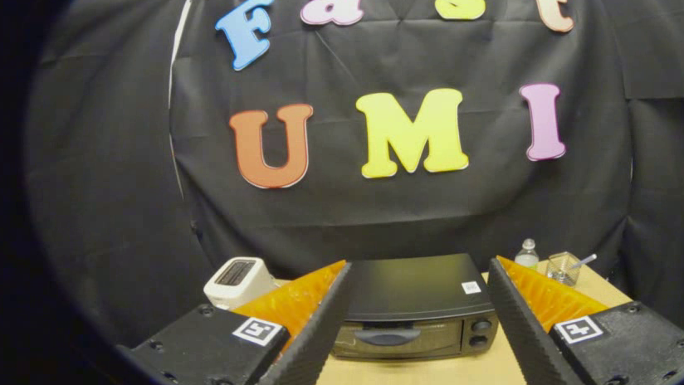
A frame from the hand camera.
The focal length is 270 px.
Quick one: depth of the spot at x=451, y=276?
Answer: I'd say 49 cm.
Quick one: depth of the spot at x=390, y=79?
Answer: I'd say 78 cm.
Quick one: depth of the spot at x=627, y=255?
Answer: I'd say 62 cm.
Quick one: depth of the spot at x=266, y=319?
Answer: I'd say 9 cm.
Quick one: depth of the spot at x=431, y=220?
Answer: I'd say 83 cm.
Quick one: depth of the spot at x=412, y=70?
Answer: I'd say 76 cm.
